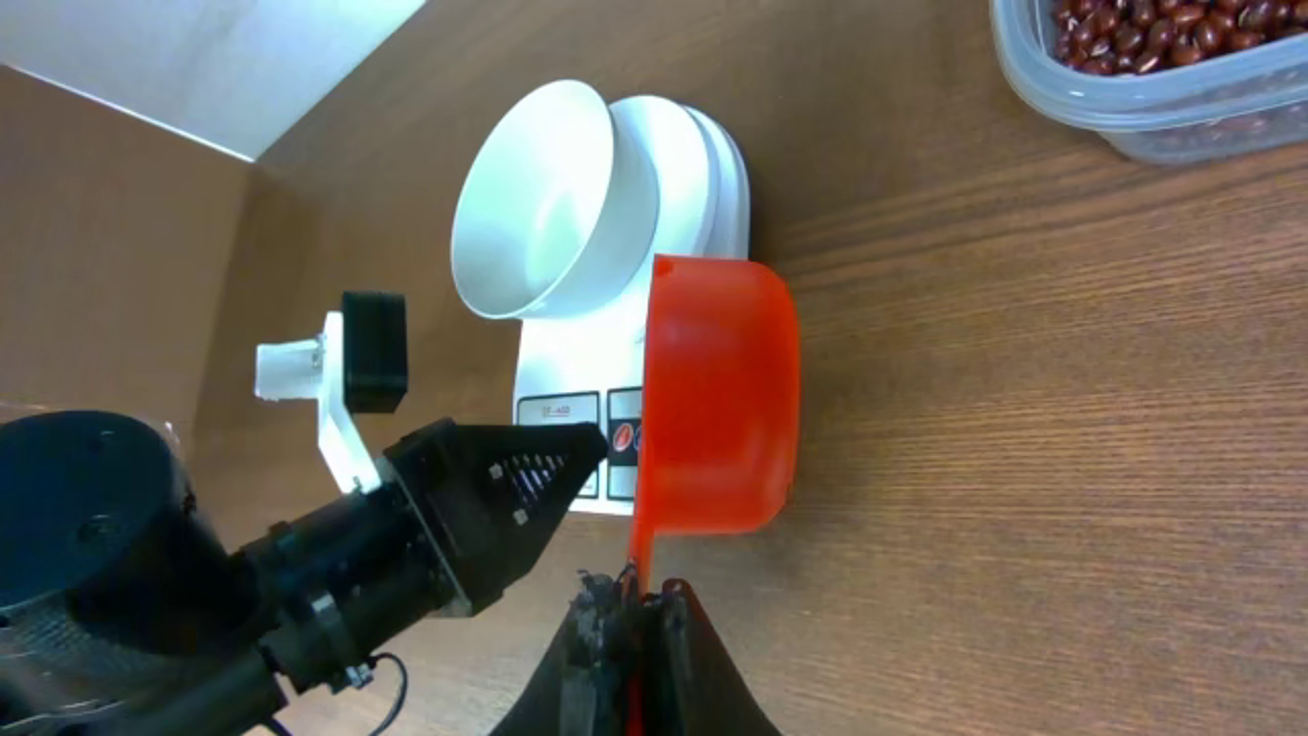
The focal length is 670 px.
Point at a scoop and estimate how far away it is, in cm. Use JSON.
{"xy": [720, 426], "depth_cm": 10.9}
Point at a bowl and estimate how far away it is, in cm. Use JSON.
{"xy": [556, 213], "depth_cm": 37.5}
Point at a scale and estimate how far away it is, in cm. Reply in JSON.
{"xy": [579, 381], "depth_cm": 35.9}
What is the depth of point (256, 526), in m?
0.676
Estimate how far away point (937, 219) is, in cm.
27.0
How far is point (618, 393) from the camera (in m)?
0.339
